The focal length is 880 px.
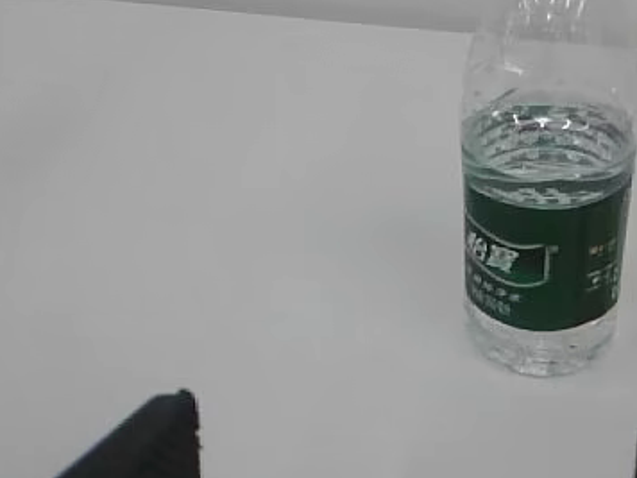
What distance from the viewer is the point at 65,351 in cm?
36.4

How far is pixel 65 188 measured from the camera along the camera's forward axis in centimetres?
45.8

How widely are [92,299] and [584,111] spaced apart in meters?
0.224

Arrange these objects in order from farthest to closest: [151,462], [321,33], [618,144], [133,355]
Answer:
1. [321,33]
2. [133,355]
3. [618,144]
4. [151,462]

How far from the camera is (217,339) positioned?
0.360m

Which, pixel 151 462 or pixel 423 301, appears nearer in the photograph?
pixel 151 462

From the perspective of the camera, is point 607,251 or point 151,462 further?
point 607,251

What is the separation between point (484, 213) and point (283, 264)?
5.02 inches

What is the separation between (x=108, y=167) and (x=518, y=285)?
0.254m

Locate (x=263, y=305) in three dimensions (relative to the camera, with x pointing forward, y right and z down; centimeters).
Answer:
(37.3, -2.3, 2.8)

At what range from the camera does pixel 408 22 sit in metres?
0.606

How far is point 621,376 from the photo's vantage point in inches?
12.61

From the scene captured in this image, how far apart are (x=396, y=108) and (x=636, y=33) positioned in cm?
17.9

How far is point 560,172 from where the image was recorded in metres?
0.271

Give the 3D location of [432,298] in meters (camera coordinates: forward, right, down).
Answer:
(0.367, 0.048, 0.025)

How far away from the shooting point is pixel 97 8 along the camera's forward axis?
63.9 cm

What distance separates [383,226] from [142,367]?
0.416 feet

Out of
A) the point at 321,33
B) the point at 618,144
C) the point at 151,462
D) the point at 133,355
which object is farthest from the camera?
the point at 321,33

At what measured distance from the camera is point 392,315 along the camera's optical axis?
360 millimetres

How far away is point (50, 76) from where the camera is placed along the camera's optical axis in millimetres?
560

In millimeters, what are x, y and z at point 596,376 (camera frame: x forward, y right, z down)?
(322, 105, 52)

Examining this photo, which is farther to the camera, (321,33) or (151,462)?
(321,33)

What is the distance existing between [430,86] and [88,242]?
0.702 feet
